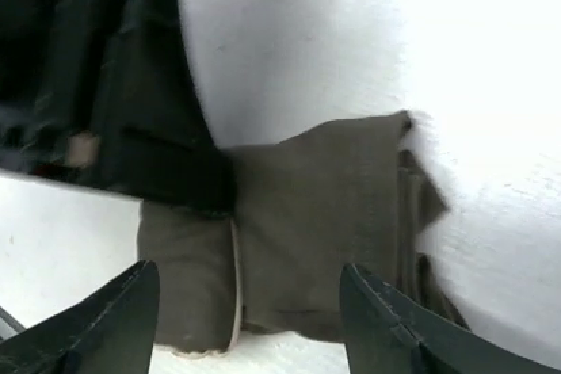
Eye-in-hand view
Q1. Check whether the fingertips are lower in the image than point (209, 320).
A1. no

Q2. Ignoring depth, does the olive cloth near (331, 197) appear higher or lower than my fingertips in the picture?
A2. higher

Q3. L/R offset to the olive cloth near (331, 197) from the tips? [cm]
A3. right by 3.5 cm

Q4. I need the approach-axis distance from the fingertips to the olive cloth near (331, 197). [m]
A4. ~0.054 m

